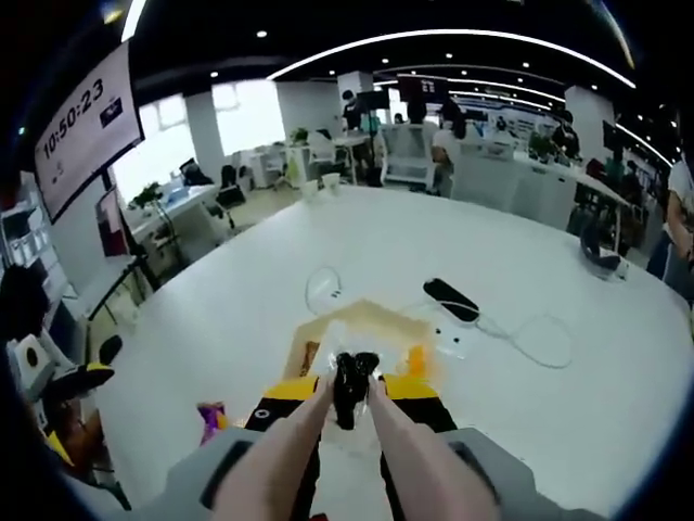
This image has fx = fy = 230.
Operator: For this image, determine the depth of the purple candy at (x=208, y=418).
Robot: 0.219m
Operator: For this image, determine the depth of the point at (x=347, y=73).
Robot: 4.403m
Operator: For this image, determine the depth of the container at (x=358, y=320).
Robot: 0.359m
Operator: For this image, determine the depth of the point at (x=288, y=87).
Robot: 4.190m
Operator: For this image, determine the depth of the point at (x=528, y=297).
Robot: 0.351m
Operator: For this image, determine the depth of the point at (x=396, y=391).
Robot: 0.086m
